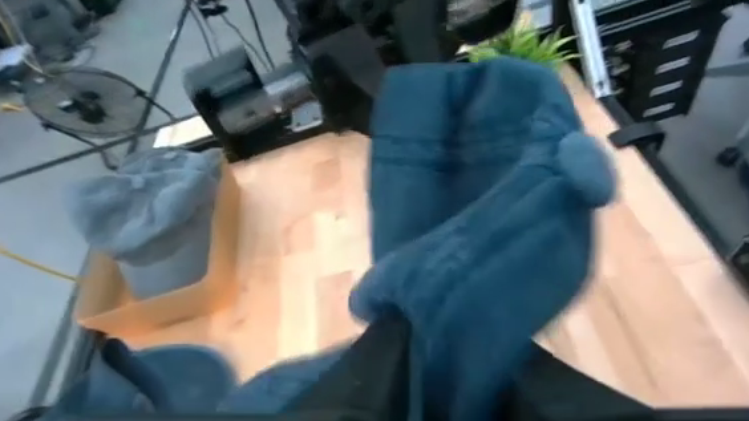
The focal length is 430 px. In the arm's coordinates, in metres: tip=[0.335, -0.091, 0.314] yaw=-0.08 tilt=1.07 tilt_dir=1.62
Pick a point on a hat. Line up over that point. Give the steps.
Hat: at (490, 226)
Where the gripper would land: (425, 317)
Error right in the image ≈ 0.018 m
Error up in the image ≈ 0.003 m
Image right, in the arm's axes = (cos(yaw), sin(yaw)) = (cos(-0.08), sin(-0.08)) = (0.997, -0.080)
Image up, in the arm's axes = (-sin(yaw), cos(yaw)) = (0.080, 0.997)
Move = error right × image right + error up × image up = 0.018 × (0.997, -0.080) + 0.003 × (0.080, 0.997) = (0.018, 0.002) m
Goal = tip + move = (0.335, -0.091) + (0.018, 0.002) = (0.353, -0.089) m
Distance to move = √(0.018² + 0.002²) = 0.018 m
Lined up before the move (within 0.02 m)? 0.018 < 0.02, so yes
